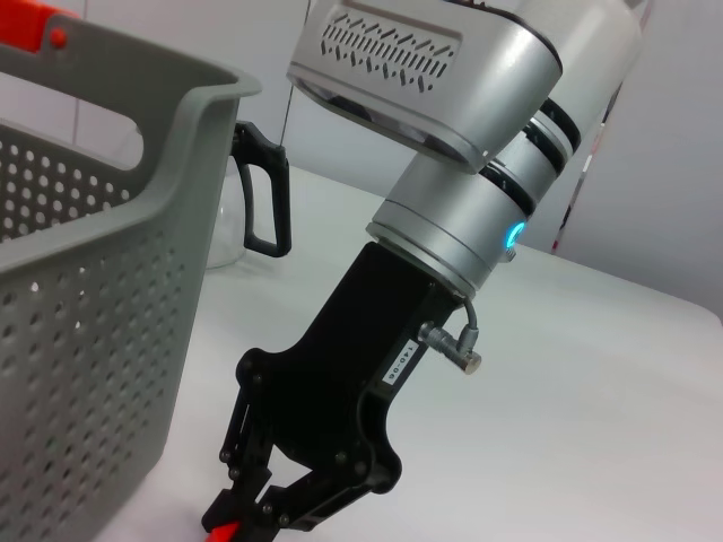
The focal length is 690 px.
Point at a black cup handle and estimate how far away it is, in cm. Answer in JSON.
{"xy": [252, 149], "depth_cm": 53.9}
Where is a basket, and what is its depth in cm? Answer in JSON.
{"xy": [104, 251], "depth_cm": 22.0}
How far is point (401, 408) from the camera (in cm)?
45.1
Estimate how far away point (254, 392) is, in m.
0.29
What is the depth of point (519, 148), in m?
0.27
